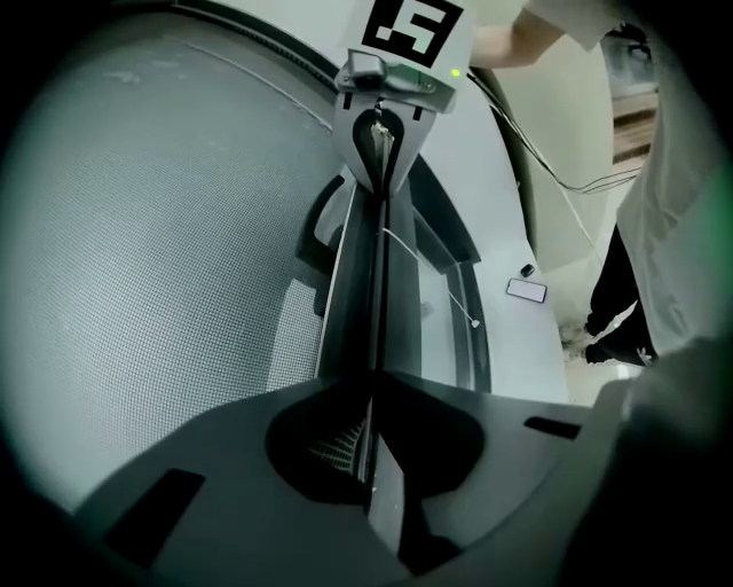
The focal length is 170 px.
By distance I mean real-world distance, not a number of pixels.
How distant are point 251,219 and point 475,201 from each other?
0.697m

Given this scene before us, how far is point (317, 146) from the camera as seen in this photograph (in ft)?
0.906

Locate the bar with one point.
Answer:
(372,299)

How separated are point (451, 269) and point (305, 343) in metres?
0.866

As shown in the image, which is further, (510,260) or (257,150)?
(510,260)

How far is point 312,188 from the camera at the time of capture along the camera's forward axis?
0.242 meters

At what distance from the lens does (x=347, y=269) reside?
0.139m

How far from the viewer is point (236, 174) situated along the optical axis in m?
0.157

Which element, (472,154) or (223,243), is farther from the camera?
(472,154)

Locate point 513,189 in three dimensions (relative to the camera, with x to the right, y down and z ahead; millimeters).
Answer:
(513, -357, 445)

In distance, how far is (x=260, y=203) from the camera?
6.94 inches

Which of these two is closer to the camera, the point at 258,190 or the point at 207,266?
the point at 207,266

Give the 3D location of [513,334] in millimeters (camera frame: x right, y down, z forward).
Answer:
(613, 179, 585)

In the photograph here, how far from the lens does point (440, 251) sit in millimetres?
761

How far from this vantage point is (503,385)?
523 mm

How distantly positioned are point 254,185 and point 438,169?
1.701 feet

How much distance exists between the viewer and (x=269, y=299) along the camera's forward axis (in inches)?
6.50

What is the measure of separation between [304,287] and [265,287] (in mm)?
45
